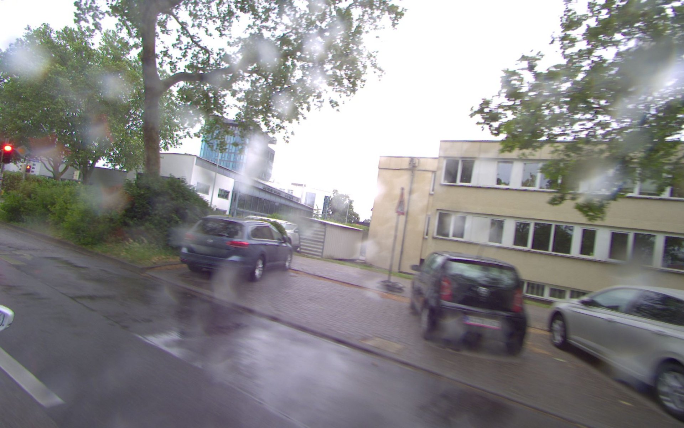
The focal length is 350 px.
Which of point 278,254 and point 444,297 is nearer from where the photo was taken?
point 444,297

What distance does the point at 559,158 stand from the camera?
8.53 meters

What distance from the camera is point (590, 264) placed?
50.5ft

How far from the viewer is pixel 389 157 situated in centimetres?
2444

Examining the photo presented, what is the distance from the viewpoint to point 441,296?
5622 millimetres

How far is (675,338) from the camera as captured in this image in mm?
4327

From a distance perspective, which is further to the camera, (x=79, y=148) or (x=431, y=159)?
(x=79, y=148)

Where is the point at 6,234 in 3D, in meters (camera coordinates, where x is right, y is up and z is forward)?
(-10.18, -0.30, 10.63)

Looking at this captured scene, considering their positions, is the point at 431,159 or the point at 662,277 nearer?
the point at 662,277

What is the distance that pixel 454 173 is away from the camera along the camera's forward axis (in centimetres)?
1873

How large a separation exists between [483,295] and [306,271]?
7066 millimetres

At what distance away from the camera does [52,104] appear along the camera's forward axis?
34011 mm

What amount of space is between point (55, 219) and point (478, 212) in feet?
57.7

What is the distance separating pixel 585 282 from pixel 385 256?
1155 centimetres

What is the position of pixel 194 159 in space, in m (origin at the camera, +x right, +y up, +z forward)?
(-22.33, 9.21, 52.54)

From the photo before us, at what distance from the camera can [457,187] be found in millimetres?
18526

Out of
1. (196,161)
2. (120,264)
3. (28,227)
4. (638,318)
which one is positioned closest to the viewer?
(638,318)

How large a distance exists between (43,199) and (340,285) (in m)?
11.1

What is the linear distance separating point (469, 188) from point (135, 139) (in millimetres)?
37230

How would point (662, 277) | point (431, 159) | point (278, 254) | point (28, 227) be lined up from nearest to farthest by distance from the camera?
point (278, 254) → point (28, 227) → point (662, 277) → point (431, 159)

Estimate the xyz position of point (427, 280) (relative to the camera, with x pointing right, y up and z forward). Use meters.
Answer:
(1.45, -0.95, 6.08)

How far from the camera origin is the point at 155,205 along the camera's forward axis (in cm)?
1077

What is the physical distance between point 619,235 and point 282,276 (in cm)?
1794
